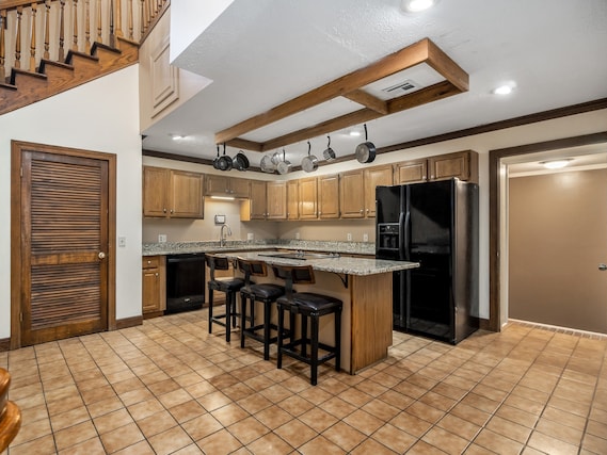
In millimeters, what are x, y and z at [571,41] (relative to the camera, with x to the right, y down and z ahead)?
(1818, -1271, 2368)

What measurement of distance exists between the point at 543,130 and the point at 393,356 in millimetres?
2984

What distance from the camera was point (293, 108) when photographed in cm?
327

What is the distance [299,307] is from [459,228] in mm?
2122

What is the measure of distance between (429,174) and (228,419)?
3.77 metres

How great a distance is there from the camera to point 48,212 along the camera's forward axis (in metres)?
3.62

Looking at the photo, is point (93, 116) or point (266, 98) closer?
point (266, 98)

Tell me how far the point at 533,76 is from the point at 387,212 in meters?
2.02

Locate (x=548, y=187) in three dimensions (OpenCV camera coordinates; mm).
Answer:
(4018, -666, 5698)

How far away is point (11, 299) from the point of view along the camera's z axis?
3.38m

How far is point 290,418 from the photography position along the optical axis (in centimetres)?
227

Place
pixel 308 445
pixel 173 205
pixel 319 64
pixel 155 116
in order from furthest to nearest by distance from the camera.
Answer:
1. pixel 173 205
2. pixel 155 116
3. pixel 319 64
4. pixel 308 445

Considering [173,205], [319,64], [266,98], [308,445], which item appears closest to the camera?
[308,445]

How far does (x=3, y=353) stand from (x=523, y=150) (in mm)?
5997

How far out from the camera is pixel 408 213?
4.13 m

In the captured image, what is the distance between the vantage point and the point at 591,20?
2141 mm

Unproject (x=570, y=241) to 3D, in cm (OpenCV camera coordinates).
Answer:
(422, 22, 551)

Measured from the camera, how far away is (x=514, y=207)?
19.7 feet

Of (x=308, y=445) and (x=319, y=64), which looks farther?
(x=319, y=64)

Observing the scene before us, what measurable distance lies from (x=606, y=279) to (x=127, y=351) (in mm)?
6692

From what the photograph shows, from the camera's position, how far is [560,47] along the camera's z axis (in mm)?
2448

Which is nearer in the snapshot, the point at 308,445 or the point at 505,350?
the point at 308,445

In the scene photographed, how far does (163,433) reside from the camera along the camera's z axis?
2075 millimetres
